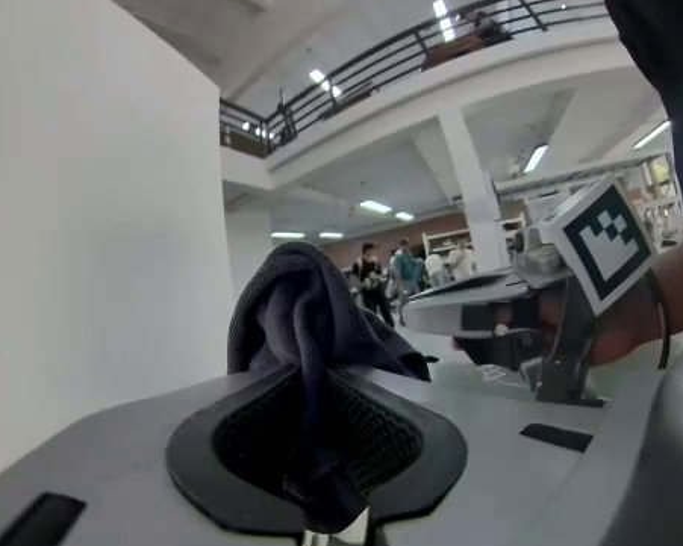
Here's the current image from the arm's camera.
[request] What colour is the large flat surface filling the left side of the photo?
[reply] White
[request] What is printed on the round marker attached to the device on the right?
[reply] The marker is square, with a black-and-white pattern.
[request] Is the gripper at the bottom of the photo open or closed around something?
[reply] It appears to be closed on the dark fabric.
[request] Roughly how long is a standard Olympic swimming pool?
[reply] 50 metres
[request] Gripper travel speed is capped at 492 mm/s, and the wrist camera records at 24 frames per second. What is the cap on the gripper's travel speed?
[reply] 492 mm/s
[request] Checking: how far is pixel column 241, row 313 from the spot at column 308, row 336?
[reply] 0.036 metres
